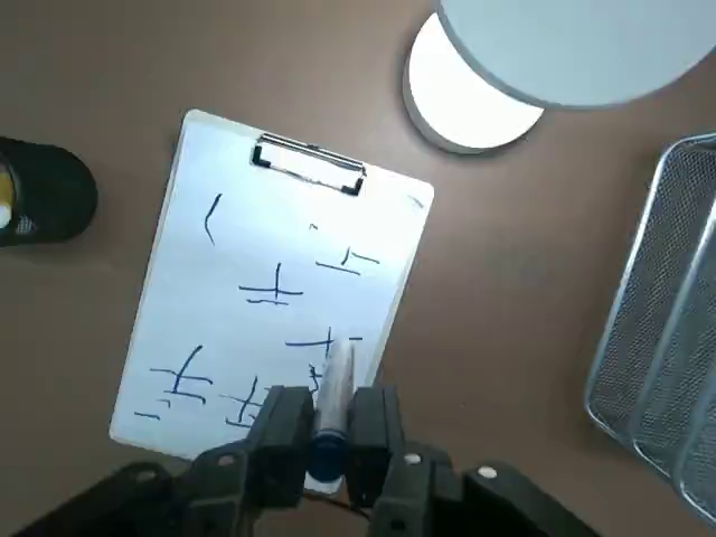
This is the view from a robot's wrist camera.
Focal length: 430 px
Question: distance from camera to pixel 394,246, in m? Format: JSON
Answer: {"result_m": 0.386}

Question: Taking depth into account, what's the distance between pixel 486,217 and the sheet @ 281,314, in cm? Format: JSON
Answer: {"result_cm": 20.4}

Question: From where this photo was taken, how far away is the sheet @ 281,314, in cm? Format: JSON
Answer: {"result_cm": 39.0}

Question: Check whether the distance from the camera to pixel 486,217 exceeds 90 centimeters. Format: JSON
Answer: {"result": false}

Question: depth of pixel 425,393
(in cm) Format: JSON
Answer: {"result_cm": 41.1}

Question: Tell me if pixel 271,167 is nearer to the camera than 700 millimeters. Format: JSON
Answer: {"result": true}

